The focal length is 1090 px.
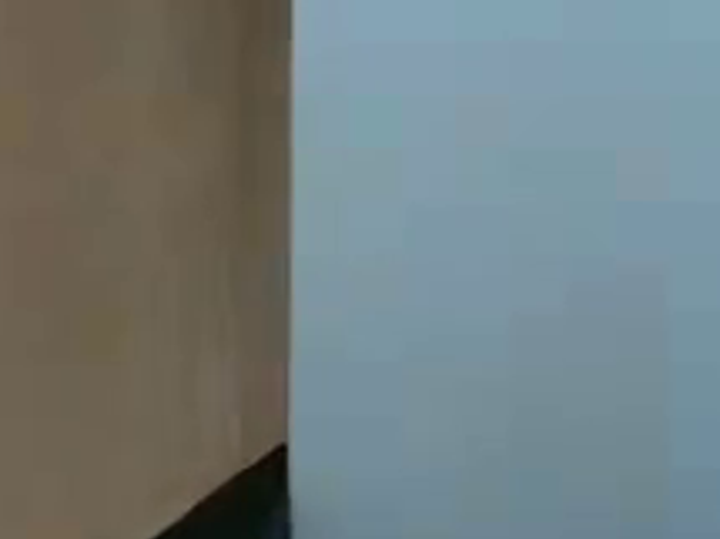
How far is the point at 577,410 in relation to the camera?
0.087m

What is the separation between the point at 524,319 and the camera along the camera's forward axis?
8.9 centimetres

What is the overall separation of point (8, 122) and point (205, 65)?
2.9cm

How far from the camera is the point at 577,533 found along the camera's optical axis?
0.277 ft

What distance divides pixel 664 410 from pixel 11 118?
0.357 ft

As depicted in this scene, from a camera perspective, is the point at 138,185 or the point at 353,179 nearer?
the point at 353,179

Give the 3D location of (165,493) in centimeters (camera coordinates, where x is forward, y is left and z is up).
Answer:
(15.1, 2.6, -3.1)

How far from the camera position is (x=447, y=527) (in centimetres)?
8.6

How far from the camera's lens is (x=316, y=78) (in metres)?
0.098

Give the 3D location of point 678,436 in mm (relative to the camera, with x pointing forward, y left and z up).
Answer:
(85, -26, -13)

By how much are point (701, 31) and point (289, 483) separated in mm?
52

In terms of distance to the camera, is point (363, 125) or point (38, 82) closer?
point (363, 125)

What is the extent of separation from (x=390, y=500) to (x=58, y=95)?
0.095m

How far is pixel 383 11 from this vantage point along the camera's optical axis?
0.098 m

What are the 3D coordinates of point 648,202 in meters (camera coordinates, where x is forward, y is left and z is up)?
(0.089, -0.024, 0.006)

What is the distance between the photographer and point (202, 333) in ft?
0.499

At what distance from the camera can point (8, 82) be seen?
0.527 ft

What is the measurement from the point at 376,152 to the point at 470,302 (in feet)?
0.052

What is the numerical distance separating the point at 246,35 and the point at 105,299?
4.1 centimetres

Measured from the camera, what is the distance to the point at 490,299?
90 mm
